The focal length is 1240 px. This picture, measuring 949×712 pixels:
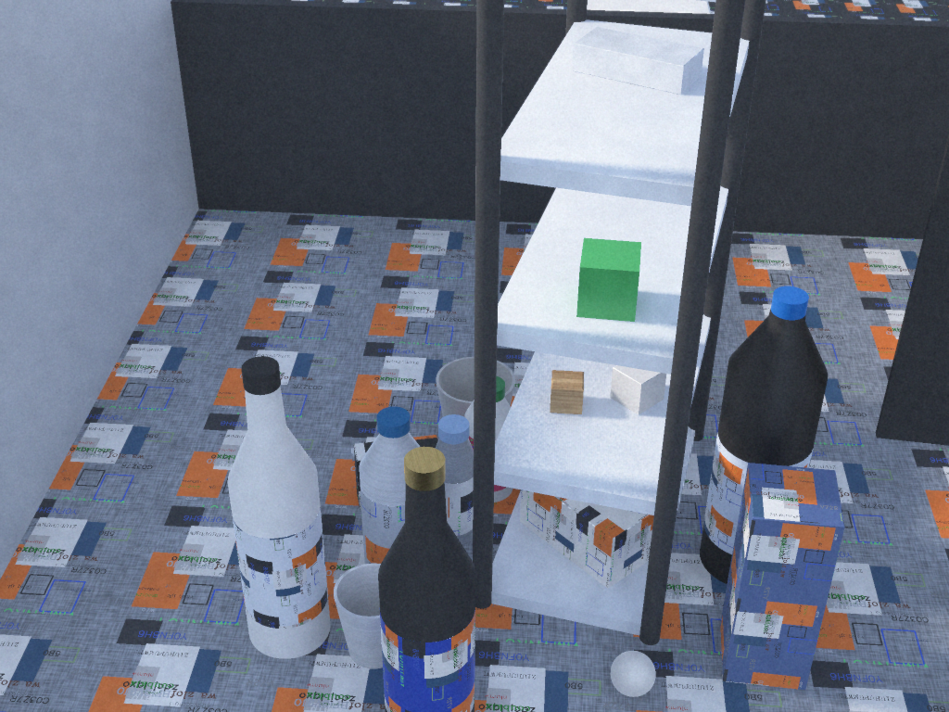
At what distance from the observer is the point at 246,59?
169.7 cm

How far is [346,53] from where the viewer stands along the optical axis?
168.1cm

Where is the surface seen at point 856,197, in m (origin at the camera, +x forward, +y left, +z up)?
(1.748, -0.538, 0.223)

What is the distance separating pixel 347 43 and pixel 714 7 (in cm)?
329.0

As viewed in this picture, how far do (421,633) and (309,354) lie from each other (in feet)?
2.103

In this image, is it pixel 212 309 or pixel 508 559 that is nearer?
pixel 508 559

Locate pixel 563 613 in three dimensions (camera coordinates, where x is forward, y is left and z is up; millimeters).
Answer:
(1173, -85, -243)

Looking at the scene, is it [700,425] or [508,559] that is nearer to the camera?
[508,559]

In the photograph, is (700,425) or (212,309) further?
(212,309)

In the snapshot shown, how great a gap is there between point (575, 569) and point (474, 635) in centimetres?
23.7

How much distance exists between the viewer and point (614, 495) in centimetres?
107.4

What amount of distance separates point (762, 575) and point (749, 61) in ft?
1.527

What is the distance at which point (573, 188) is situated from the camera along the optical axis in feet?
3.018

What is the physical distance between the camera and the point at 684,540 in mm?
1266

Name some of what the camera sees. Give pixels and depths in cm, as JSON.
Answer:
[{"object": "box", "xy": [779, 574], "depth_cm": 103.4}]

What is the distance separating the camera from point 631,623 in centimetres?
115.5

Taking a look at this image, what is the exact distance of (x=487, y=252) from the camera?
0.961 meters

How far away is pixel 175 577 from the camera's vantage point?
1.219m
